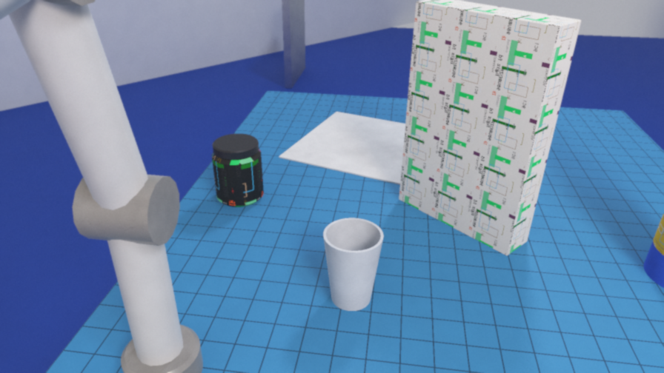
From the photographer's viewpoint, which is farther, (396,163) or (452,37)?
(396,163)

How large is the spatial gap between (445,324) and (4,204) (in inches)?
82.58

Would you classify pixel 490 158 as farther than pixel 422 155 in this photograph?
No

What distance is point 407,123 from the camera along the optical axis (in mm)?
736

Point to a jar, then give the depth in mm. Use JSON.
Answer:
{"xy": [237, 169], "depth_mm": 742}

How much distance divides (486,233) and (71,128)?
0.537 meters

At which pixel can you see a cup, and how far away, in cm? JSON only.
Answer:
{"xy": [352, 265], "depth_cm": 54.0}

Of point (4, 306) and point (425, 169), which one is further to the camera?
point (4, 306)

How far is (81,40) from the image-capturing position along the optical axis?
0.985ft

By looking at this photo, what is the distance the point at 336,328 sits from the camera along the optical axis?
0.559m

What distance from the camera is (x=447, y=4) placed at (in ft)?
2.084

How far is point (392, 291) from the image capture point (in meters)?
0.613

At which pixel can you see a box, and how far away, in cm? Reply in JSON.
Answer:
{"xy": [482, 115], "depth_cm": 63.4}

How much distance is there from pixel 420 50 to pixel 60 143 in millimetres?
2430

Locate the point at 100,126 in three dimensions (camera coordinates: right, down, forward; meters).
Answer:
(-0.154, -0.040, 0.335)

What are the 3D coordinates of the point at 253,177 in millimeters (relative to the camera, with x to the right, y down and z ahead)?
(-120, -14, 760)

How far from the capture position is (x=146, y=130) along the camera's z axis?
273.7cm

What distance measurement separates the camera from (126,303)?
0.437 metres

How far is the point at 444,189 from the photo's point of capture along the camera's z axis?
28.49 inches

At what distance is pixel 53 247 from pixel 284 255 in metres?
1.476
